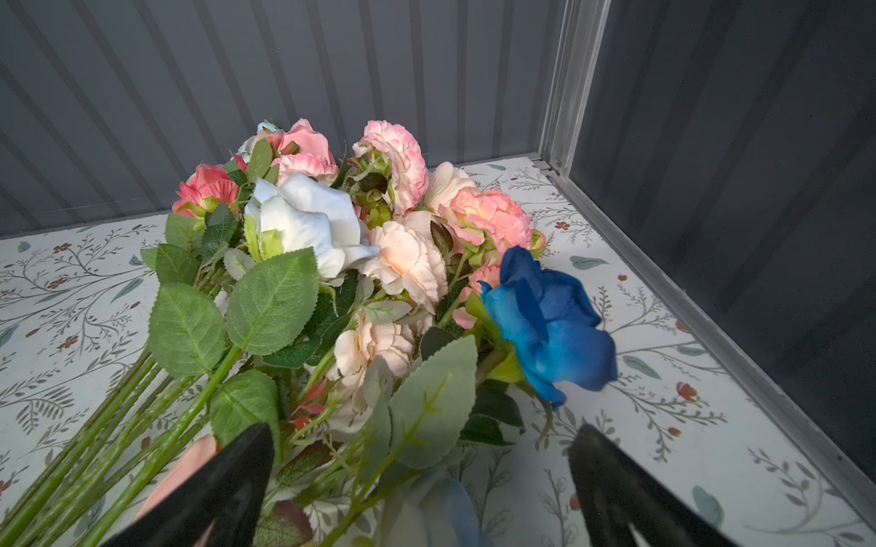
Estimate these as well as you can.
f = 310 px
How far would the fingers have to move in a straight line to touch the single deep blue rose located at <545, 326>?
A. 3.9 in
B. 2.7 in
B
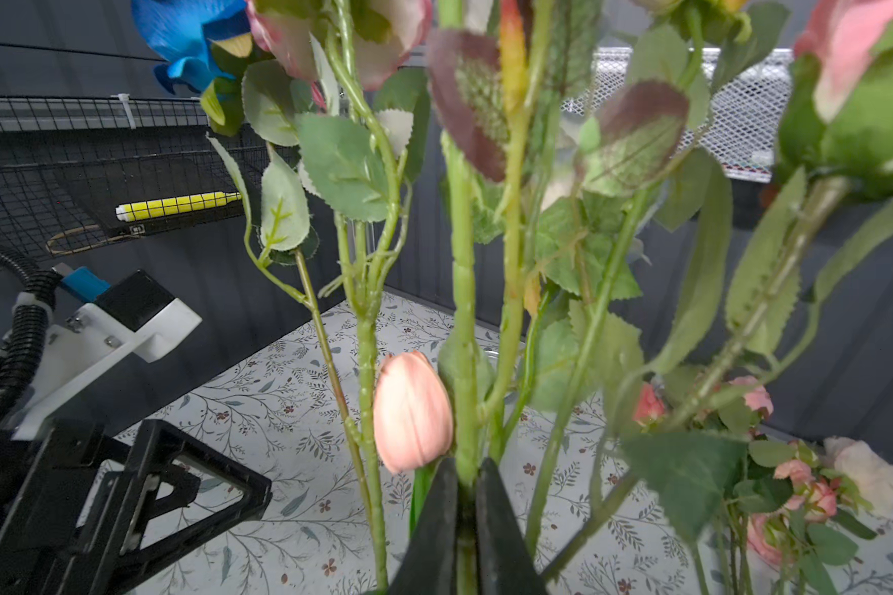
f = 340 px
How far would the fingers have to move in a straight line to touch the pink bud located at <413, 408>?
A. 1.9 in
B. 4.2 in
A
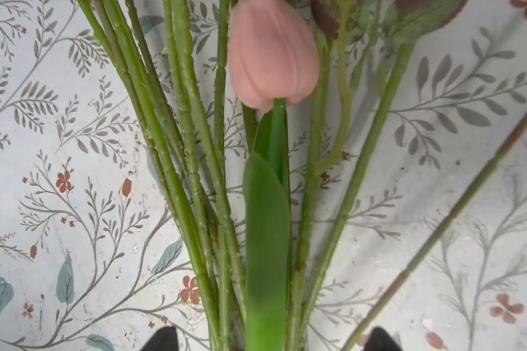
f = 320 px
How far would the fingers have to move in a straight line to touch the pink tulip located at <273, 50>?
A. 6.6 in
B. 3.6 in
B
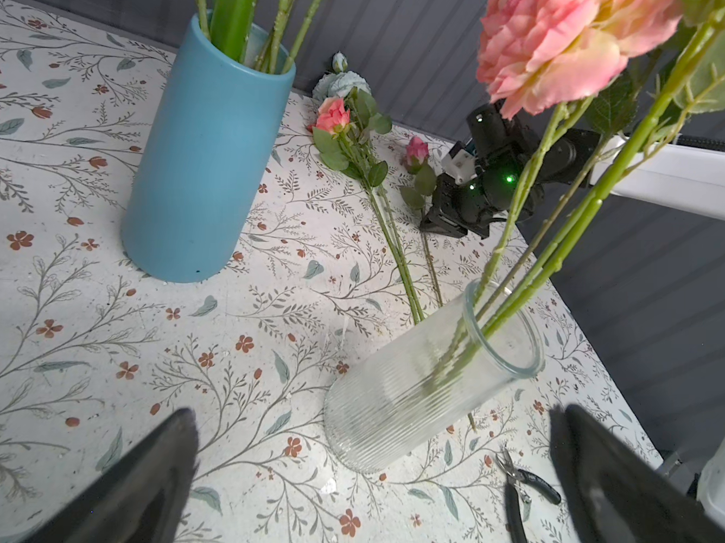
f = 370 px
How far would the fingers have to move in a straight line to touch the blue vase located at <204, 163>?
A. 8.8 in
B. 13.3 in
A
